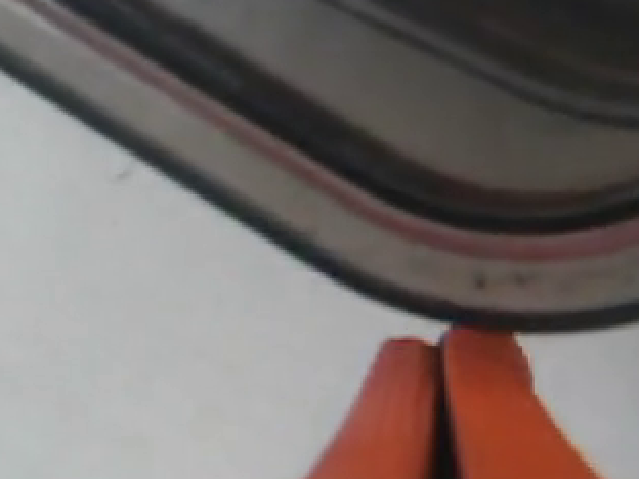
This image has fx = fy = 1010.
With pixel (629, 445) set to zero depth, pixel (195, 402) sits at 2.9 cm.
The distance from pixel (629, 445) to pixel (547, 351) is 2.3 cm.
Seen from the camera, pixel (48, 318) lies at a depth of 22.4 cm.
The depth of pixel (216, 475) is 21.7 cm.
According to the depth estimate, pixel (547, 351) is 18.8 cm from the camera.
